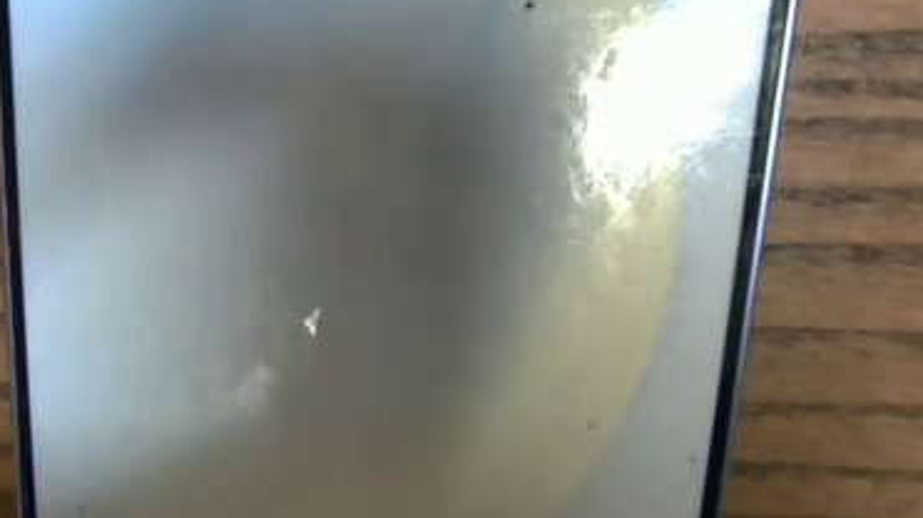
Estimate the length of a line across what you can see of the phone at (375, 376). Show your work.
Actual size ≈ 8.0 cm
Edges: (18, 376), (740, 376)
Apparent size = 740 - 18 = 722 px
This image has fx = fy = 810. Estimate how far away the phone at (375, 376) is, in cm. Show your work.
Distance from the camera = focal length × actual size / apparent size = 810 × 8.0 / 722 = 9.0 cm
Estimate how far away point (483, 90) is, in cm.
8.0
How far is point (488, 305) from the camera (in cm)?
8.5
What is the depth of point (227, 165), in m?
0.084
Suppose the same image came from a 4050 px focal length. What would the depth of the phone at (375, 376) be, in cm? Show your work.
Distance from the camera = focal length × actual size / apparent size = 4050 × 8.0 / 722 = 44.9 cm
